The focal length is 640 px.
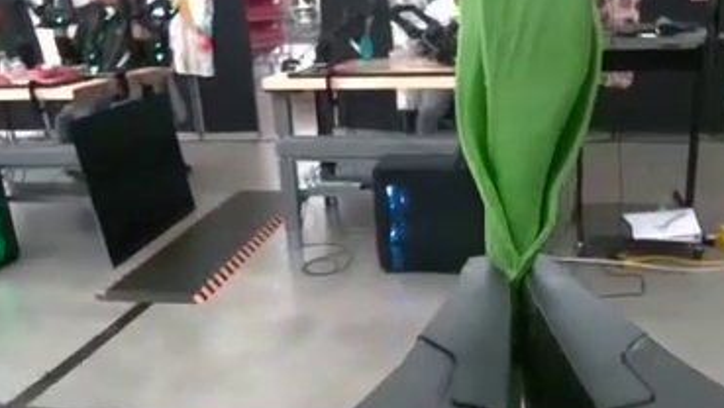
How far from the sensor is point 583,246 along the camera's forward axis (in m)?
2.777

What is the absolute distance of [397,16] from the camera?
10.860 ft

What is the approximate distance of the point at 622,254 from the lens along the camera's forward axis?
106.96 inches

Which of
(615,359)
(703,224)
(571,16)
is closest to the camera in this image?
(615,359)

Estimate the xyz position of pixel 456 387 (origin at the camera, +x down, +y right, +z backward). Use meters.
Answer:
(0.018, 0.010, -0.063)

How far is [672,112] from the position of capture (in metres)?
4.089

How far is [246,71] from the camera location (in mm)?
5220

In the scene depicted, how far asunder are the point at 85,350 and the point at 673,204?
8.748ft

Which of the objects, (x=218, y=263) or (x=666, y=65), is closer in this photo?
(x=666, y=65)

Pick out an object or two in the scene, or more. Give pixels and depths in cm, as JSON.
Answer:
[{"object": "green leaf", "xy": [540, 30], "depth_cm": 9.0}]

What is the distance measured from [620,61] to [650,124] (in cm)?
181.8

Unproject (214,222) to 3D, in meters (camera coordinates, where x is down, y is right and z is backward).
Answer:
(0.097, -0.781, -3.571)

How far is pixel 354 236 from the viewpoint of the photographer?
3.236 m

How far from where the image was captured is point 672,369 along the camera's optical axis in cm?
6.4

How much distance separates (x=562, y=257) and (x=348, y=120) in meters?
1.202

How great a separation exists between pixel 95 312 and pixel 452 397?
286.4 cm

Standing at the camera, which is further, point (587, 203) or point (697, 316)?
point (587, 203)

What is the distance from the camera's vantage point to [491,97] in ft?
0.308
